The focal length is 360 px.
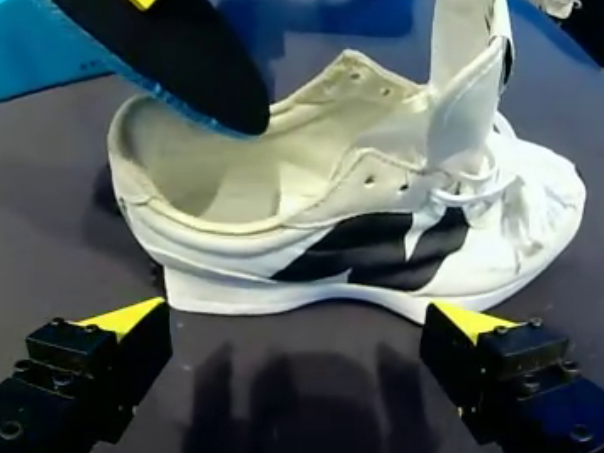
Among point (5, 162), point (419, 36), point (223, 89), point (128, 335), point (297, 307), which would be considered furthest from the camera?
point (419, 36)

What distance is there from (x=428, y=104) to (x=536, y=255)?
10.2cm

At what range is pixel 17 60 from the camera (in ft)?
0.998

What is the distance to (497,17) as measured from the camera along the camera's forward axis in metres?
0.082

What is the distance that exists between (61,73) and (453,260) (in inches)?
17.88

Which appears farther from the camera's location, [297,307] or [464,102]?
[297,307]

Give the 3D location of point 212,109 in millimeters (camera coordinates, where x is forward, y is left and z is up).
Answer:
(121, 32, 41)

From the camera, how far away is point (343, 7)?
41.6 cm

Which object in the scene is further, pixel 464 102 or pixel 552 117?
pixel 552 117

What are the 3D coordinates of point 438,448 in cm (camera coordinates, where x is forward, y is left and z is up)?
(16.4, -7.5, -12.9)

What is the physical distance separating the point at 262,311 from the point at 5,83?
0.452 meters

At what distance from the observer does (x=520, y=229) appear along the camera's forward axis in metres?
0.164

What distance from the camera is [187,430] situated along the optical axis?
17.4cm

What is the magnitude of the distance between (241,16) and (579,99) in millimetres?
448

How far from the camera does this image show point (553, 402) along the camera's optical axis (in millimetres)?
54

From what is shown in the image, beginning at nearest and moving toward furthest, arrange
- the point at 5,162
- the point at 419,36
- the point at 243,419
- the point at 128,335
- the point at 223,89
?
the point at 128,335 < the point at 223,89 < the point at 243,419 < the point at 5,162 < the point at 419,36

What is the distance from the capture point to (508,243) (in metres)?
0.170

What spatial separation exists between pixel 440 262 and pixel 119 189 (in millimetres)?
151

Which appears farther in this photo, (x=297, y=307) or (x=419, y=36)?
(x=419, y=36)

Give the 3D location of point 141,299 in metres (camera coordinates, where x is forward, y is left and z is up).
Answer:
(0.217, 0.104, -0.051)

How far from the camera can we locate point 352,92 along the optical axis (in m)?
0.160

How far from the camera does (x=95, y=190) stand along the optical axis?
26.4 centimetres

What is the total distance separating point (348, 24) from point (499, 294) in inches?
14.18
